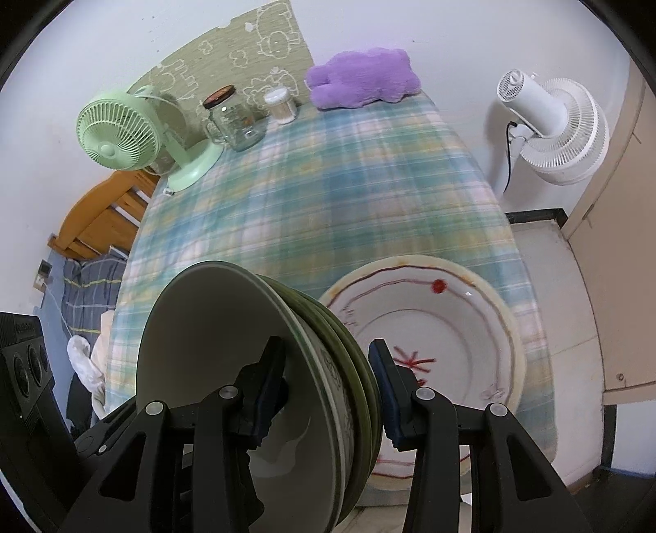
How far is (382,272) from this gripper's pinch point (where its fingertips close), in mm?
108

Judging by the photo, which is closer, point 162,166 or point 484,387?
point 484,387

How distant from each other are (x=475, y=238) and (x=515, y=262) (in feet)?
0.185

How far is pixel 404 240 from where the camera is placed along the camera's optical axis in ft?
0.907

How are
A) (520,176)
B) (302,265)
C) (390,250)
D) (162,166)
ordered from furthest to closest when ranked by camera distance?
1. (520,176)
2. (162,166)
3. (302,265)
4. (390,250)

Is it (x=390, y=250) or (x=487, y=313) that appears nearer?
(x=487, y=313)

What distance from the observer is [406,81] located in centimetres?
36.1

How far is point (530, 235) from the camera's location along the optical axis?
2.875 feet

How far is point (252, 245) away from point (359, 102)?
351 millimetres

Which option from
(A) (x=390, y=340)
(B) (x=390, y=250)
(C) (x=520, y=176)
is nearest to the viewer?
(A) (x=390, y=340)

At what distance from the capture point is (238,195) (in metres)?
0.397

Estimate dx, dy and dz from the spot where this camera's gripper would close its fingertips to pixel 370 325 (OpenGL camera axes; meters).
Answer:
(0.038, -0.003, -0.092)

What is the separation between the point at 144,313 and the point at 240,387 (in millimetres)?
407

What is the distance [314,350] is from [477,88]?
2.352 ft

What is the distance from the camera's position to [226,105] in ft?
1.190

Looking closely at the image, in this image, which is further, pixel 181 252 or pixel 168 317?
pixel 181 252

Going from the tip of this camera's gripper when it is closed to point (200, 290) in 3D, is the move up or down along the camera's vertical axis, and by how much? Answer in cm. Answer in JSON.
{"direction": "up", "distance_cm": 3.2}

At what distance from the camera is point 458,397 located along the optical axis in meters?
0.176

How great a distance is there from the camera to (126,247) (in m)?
0.869

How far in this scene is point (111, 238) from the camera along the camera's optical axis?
79.7 centimetres

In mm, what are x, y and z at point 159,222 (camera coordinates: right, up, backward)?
(-366, 127, -458)

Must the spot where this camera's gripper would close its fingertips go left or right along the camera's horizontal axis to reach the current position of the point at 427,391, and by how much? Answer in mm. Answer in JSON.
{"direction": "right", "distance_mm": 34}

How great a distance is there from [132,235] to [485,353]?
1.170m

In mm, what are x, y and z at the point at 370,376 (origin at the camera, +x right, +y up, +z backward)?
(17, -36, -91)

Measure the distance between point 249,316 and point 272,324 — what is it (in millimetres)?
12

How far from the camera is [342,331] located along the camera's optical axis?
0.324 ft

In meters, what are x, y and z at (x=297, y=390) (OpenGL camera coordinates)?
(-0.014, -0.052, -0.113)
